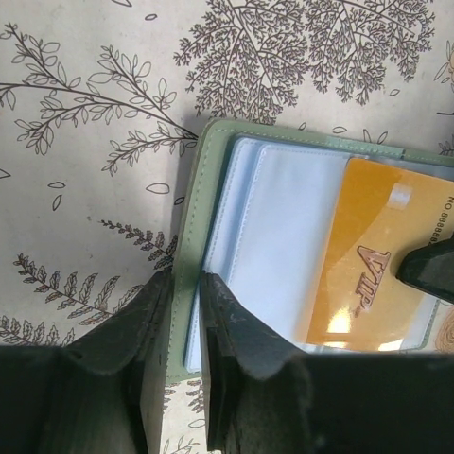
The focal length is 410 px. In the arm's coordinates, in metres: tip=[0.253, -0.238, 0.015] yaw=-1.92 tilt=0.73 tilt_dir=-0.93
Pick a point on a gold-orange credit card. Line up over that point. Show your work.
Gold-orange credit card: pixel (401, 205)
Where the gripper would land: (184, 280)
Offset right in the picture: about 0.096 m
Offset up in the picture: about 0.022 m
Picture right, in the arm's axes = (cos(yaw), sin(yaw)) = (cos(-1.92), sin(-1.92)) = (-0.342, -0.940)
Picture up, in the arm's axes = (-sin(yaw), cos(yaw)) = (0.940, -0.342)
Move = offset right * picture right + offset up * picture up = 0.096 * (-0.342, -0.940) + 0.022 * (0.940, -0.342) = (-0.012, -0.098) m
New position = tip + move = (0.253, -0.238) + (-0.012, -0.098) = (0.241, -0.336) m
Length of the move = sqrt((-0.012)^2 + (-0.098)^2) = 0.099 m
Lined up to begin with (within 0.02 m)? 0.099 >= 0.02, so no
